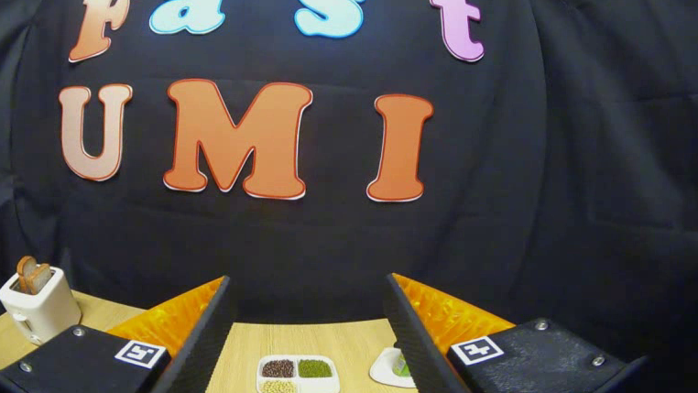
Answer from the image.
camera to pixel column 486, row 140 distance pls
Measure in inches. A rough figure will do. Just the number.
Answer:
31
Is pixel column 436, row 159 in excess of 14 inches from the lens? True or false?
Answer:
True.
What's the distance to pixel column 514, row 241 from the camera position in inches? A rough figure will do. Just the number.
Answer:
35
camera to pixel column 402, row 255 distance pls
Measure in inches. A rough figure will do. Just the number.
Answer:
32
What's the distance from my viewpoint to pixel column 323, row 252 in inches? A rough figure will do. Just the number.
Answer:
30
how far is it pixel column 367, row 162 to pixel column 486, row 140
Measure in inches. A rough figure will do. Just the number.
Answer:
14
